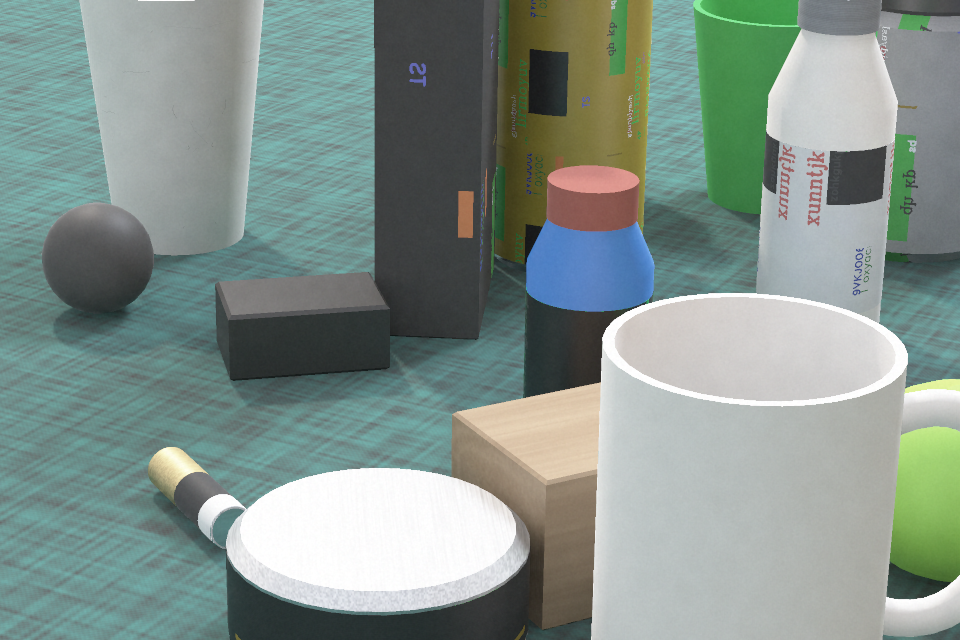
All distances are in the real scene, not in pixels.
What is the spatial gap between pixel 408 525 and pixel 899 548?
0.481 feet

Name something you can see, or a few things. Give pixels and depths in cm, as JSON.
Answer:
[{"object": "battery", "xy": [195, 493], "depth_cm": 70.1}, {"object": "block", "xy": [302, 326], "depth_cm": 81.5}]

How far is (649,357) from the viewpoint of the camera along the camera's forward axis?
23.90 inches

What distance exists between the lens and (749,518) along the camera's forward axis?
0.552 metres

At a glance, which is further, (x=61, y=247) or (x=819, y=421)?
(x=61, y=247)

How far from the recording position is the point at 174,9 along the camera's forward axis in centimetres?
89.4

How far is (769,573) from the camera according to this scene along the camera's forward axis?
0.558 metres

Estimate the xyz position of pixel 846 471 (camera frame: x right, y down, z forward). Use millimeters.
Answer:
(90, 37, 554)

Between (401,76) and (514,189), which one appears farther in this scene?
(514,189)

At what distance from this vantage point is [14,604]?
2.162 ft

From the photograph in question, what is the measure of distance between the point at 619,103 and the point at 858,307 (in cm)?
13.0

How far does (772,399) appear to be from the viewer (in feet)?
2.034

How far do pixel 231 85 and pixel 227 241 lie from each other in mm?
70

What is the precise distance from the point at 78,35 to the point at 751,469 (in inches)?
32.31

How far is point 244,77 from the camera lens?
927mm

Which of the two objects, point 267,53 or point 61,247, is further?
point 267,53

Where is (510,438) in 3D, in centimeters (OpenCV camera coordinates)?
(0.9, 3.4, 65.8)

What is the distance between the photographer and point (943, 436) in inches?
25.72
